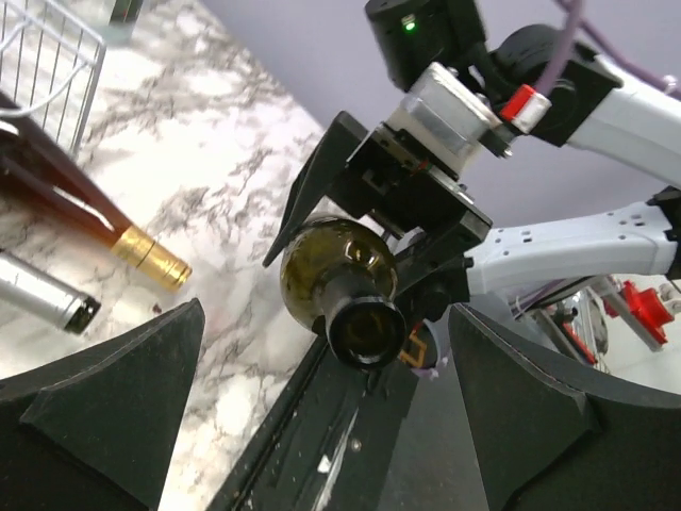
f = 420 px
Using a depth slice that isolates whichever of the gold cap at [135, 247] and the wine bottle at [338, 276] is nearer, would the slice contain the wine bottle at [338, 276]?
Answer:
yes
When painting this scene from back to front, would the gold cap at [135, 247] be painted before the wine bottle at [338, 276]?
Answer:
yes
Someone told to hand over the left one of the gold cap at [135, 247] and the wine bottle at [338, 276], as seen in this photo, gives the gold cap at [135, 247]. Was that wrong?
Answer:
no
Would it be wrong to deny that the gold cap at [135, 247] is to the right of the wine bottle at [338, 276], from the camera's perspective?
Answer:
no
